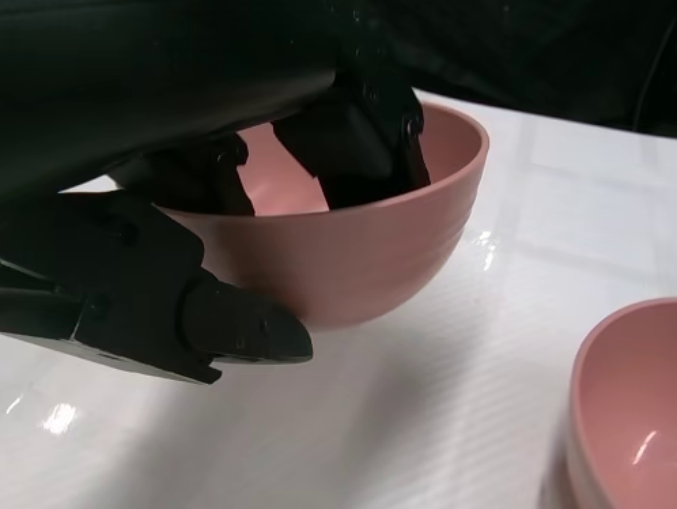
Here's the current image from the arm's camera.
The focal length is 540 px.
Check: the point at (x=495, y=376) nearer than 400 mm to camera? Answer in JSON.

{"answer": true}

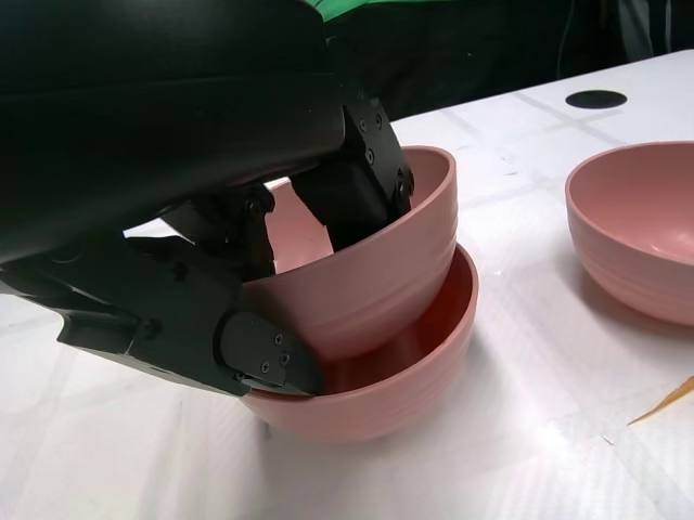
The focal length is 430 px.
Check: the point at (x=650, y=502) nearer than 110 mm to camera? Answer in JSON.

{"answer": false}

